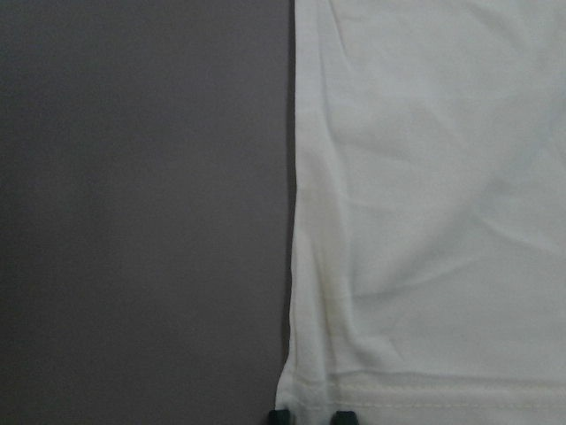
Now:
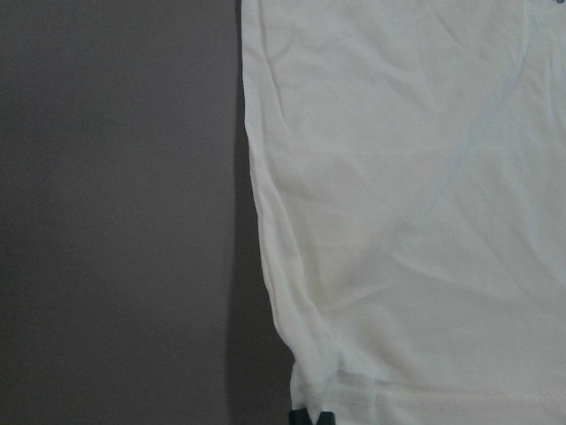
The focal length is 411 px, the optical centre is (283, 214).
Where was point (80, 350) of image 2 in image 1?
[114, 333]
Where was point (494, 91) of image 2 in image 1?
out of view
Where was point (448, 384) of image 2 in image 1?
[558, 378]
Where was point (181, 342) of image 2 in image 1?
[231, 325]
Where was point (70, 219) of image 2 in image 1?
[99, 180]
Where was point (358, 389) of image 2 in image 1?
[447, 383]
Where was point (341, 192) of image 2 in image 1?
[419, 145]
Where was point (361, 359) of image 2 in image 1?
[449, 347]
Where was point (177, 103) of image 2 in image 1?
[219, 42]
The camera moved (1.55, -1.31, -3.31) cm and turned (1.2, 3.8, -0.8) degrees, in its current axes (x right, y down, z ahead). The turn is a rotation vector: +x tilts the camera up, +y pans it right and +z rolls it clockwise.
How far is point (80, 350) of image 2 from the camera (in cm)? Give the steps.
Same point in image 1: (114, 333)
Lens distortion: small
With the camera's turn undone = (114, 333) rotated by (-1.2, -3.8, 0.8) degrees = (78, 344)
Shift in y = 344 − 350 = -6 px, too small to triangulate
Estimated depth ≈ 18.1 cm
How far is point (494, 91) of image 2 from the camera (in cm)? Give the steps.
Same point in image 1: out of view, so can't triangulate
Estimated depth ≈ 22.1 cm
